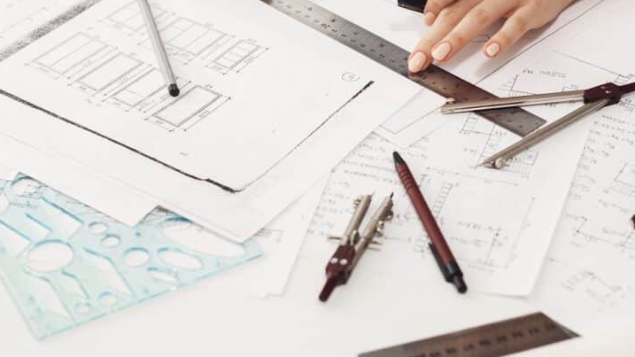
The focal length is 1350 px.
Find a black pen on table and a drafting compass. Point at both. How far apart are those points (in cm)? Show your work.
Black pen on table: pixel (430, 228), depth ≈ 77.6 cm
Drafting compass: pixel (551, 128), depth ≈ 84.5 cm
Offset in the image plane ≈ 9.4 cm
Depth offset = 84.5 - 77.6 = 6.9 cm
Distance = √(offset in the image plane² + depth offset²) = √(9.4² + 6.9²) = 11.7 cm
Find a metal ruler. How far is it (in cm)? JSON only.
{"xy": [356, 38], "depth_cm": 92.8}
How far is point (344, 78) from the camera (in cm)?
88.3
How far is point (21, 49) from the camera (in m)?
0.894
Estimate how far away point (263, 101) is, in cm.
85.9
